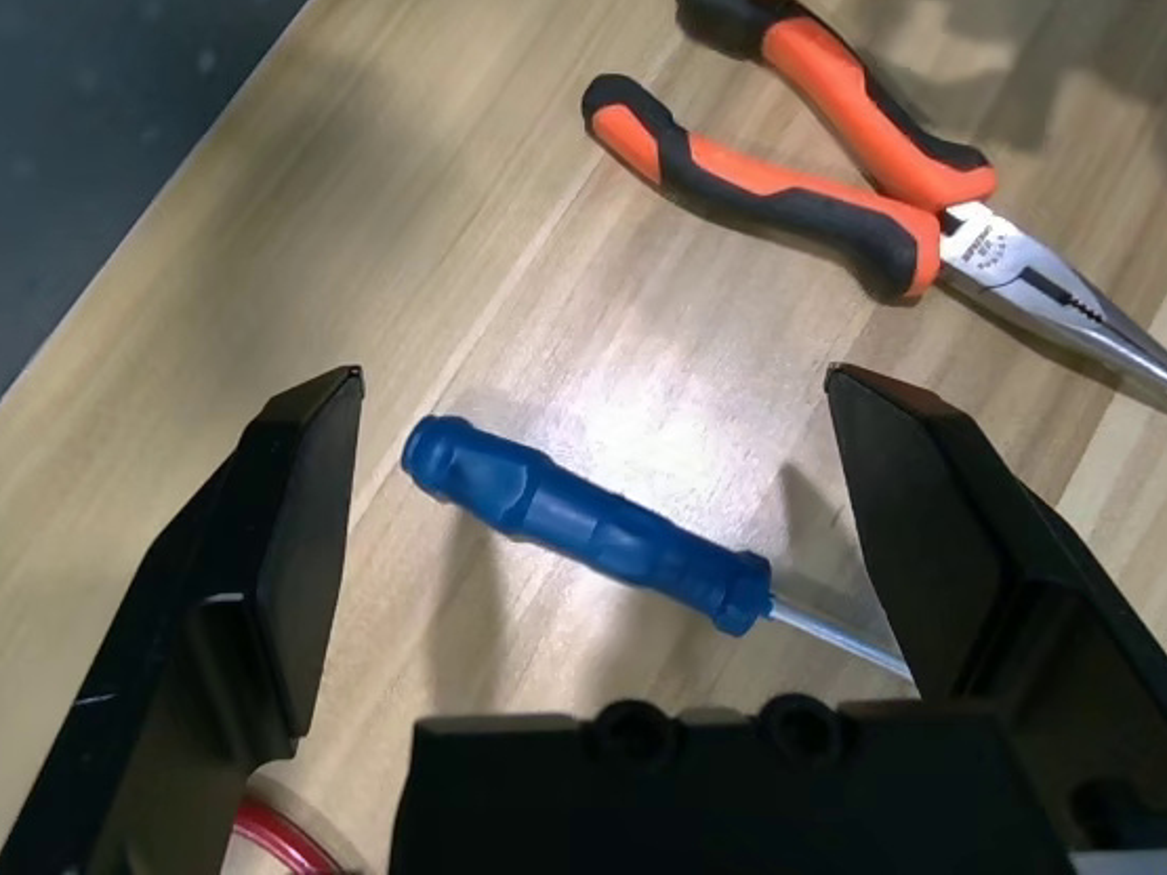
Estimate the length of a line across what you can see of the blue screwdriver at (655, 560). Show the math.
True span ≈ 1.6 cm
Endpoints: (643, 587), (674, 523)
Span in pixels = √((674 − 643)² + (587 − 523)²) = 71 px
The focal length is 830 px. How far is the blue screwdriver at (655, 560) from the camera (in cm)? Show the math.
Depth = focal length × true span / span in pixels = 830 × 1.6 / 71 = 18.7 cm
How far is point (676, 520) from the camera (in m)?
0.192
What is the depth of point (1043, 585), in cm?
8.1
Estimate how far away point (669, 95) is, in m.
0.216
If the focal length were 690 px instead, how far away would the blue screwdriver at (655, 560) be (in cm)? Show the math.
Depth = focal length × true span / span in pixels = 690 × 1.6 / 71 = 15.5 cm
